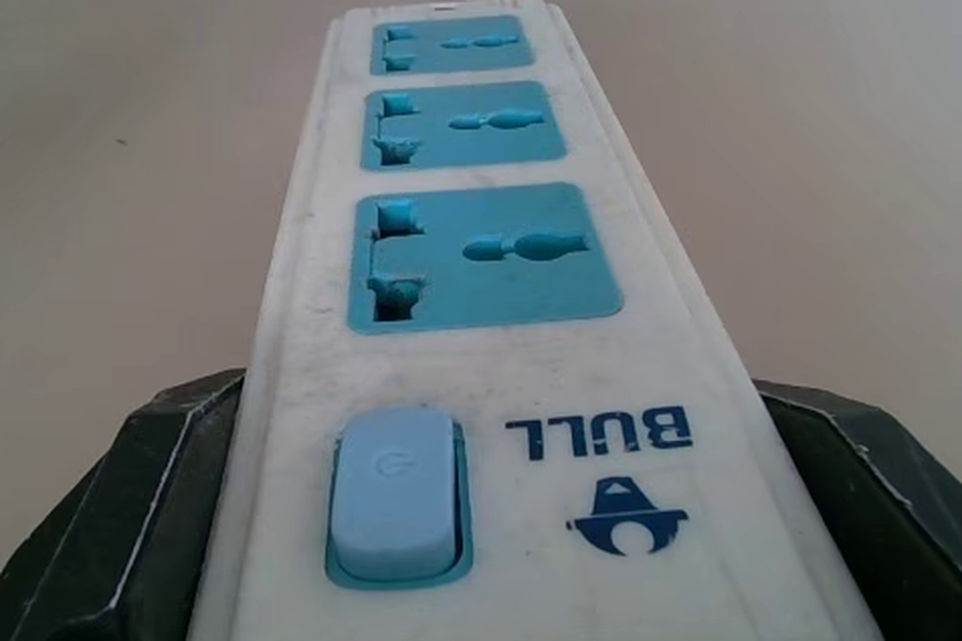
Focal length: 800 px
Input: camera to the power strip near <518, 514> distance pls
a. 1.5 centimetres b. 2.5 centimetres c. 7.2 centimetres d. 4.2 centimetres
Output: c
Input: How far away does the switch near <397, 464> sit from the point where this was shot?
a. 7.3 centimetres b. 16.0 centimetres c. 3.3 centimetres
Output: a
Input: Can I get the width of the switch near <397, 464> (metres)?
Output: 0.011 metres
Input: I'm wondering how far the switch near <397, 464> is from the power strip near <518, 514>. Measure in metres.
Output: 0.012 metres
